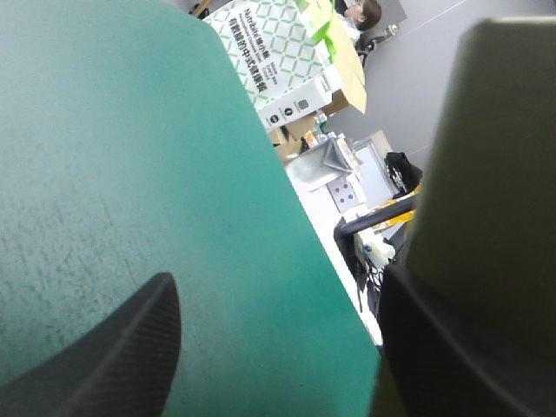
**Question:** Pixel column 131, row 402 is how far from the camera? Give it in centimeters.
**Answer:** It's about 8.4 cm away.

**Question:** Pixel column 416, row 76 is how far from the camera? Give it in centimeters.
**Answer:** It's about 258.2 cm away.

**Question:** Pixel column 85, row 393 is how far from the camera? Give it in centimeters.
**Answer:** It's about 6.6 cm away.

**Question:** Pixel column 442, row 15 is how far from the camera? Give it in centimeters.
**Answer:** It's about 247.1 cm away.

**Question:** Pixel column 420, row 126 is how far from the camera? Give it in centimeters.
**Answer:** It's about 265.5 cm away.

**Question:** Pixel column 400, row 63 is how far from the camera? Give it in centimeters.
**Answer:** It's about 257.8 cm away.

